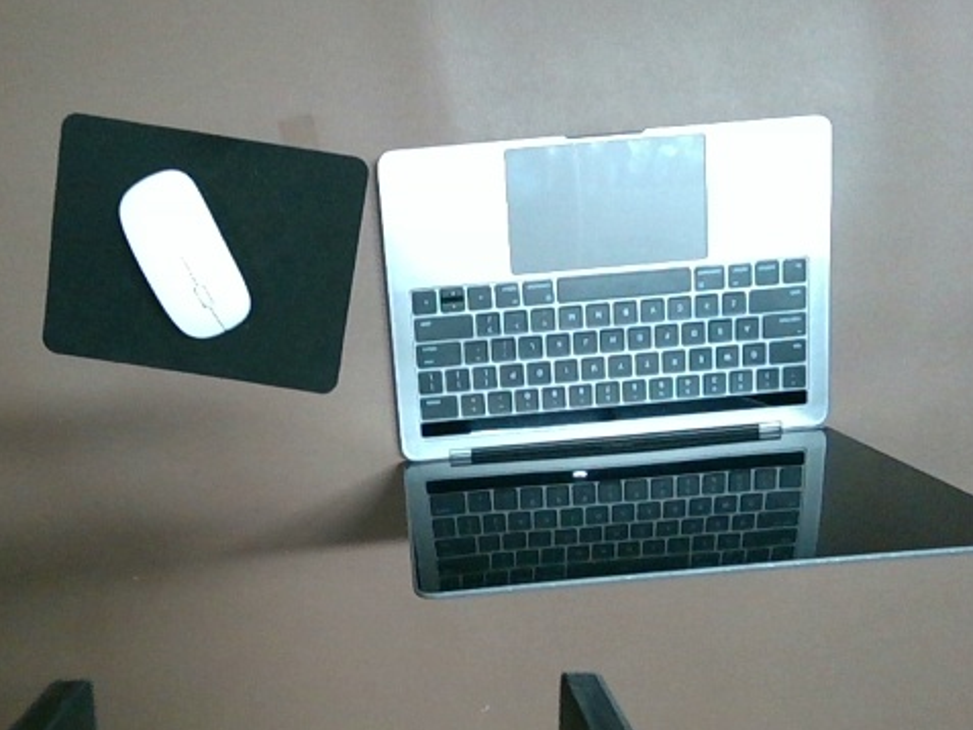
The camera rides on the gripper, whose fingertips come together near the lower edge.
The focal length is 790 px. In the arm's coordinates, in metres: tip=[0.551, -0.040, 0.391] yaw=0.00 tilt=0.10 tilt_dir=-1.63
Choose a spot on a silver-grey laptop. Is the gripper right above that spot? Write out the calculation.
Silver-grey laptop: at (604, 294)
Spot straight below the gripper: (370, 380)
Error right in the picture ≈ 0.160 m
Error up in the picture ≈ 0.057 m
Picture right, in the arm's axes = (cos(yaw), sin(yaw)) = (cos(0.00), sin(0.00)) = (1.000, 0.000)
Picture up, in the arm's axes = (-sin(yaw), cos(yaw)) = (0.000, 1.000)
Move = error right × picture right + error up × picture up = 0.160 × (1.000, 0.000) + 0.057 × (0.000, 1.000) = (0.160, 0.057) m
Goal = tip + move = (0.551, -0.040) + (0.160, 0.057) = (0.711, 0.017) m
Length of the move = √(0.160² + 0.057²) = 0.170 m
Lined up (within 0.02 m)? 0.170 ≥ 0.02, so no
